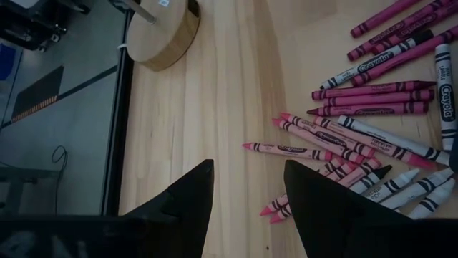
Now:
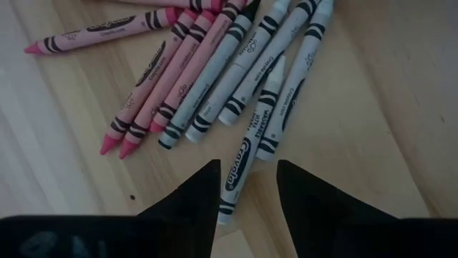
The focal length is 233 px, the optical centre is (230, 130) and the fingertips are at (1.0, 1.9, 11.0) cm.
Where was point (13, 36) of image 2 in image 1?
[238, 135]
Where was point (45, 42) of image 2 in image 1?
[254, 145]
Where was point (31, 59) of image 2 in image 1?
[243, 149]
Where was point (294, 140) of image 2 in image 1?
out of view
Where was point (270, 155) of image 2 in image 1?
out of view
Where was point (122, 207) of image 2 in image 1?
[259, 253]
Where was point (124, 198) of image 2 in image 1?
[262, 247]
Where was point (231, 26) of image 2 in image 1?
[364, 177]
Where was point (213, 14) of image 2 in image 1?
[354, 166]
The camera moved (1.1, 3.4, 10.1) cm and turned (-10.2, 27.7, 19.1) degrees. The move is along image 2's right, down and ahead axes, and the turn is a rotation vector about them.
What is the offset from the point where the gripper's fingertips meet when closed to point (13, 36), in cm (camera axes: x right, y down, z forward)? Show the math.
Same point in image 1: (238, 135)
Lens distortion: small
Without the rotation = (238, 135) rotated by (10.2, -27.7, -19.1) degrees = (113, 109)
Shift in x = 113 - 13 = 100 px
Pixels from centre = 113 - 230 = -117 px
Depth = (focal length × move right - pixels from centre × move ahead) / shift = (233 × 1.1 - (-117) × 10.1) / 100 = (256.3 - (-1181.7)) / 100 = 1438 / 100 = 14.4 cm
Right of the camera ≈ -13.6 cm
Down from the camera ≈ -5.9 cm
Offset = (right, down, depth) - fingertips = (-13.6, -5.9, 14.4) - (1.0, 1.9, 11.0) = (-14.6, -7.8, 3.4) cm
Between the fingers? no
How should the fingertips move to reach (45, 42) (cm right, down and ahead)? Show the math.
Same point in image 1: (254, 145)
Lens distortion: small
Without the rotation = (254, 145) rotated by (10.2, -27.7, -19.1) degrees = (135, 114)
Shift in x = 135 - 45 = 90 px
Pixels from centre = 135 - 230 = -95 px
Depth = (focal length × move right - pixels from centre × move ahead) / shift = (233 × 1.1 - (-95) × 10.1) / 90 = (256.3 - (-959.5)) / 90 = 1215.8 / 90 = 13.5 cm
Right of the camera ≈ -10.9 cm
Down from the camera ≈ -5.2 cm
Offset = (right, down, depth) - fingertips = (-10.9, -5.2, 13.5) - (1.0, 1.9, 11.0) = (-11.9, -7.1, 2.5) cm
Between the fingers? no
